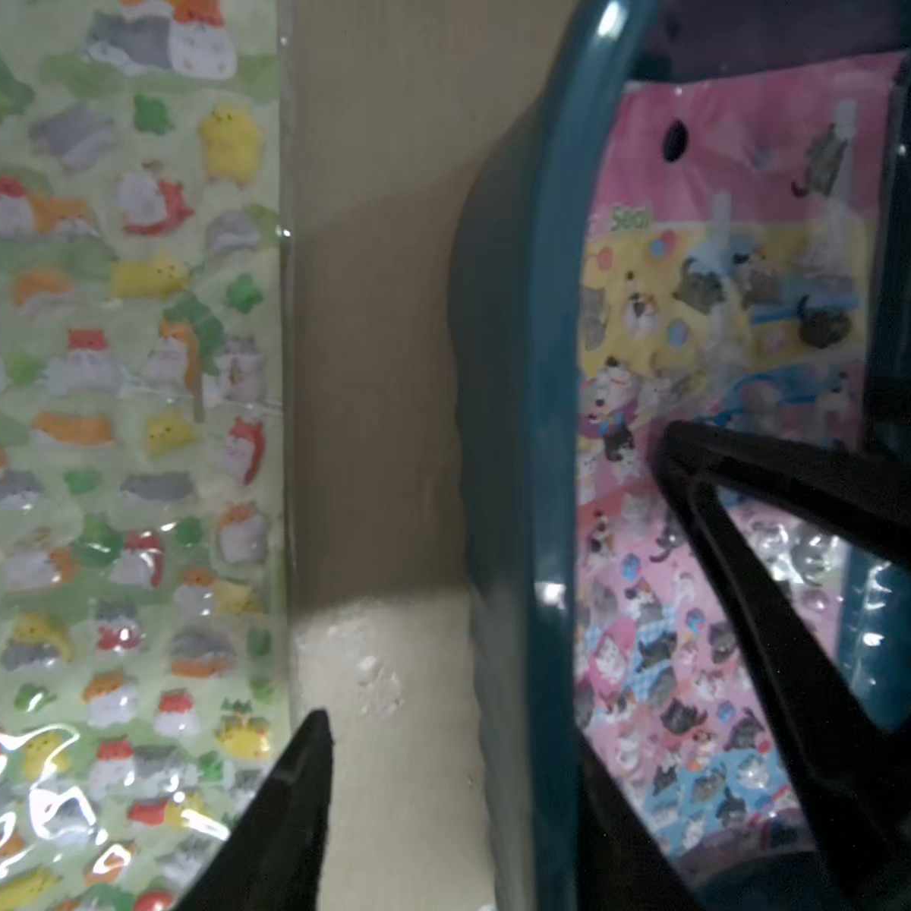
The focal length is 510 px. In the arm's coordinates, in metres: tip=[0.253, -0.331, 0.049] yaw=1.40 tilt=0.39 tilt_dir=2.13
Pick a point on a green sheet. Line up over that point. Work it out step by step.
Green sheet: pixel (11, 441)
Going straight down, the gripper lands at: (399, 629)
Error right in the image ≈ -0.073 m
Error up in the image ≈ 0.049 m
Image right, in the arm's axes = (cos(yaw), sin(yaw)) = (cos(1.40), sin(1.40)) = (0.170, 0.985)
Image up, in the arm's axes = (-sin(yaw), cos(yaw)) = (-0.985, 0.170)
Move = error right × image right + error up × image up = -0.073 × (0.170, 0.985) + 0.049 × (-0.985, 0.170) = (-0.061, -0.064) m
New position = tip + move = (0.253, -0.331) + (-0.061, -0.064) = (0.192, -0.395) m
Distance to move = √((-0.061)² + (-0.064)²) = 0.088 m
Lined up to begin with (within 0.02 m)? 0.088 ≥ 0.02, so no
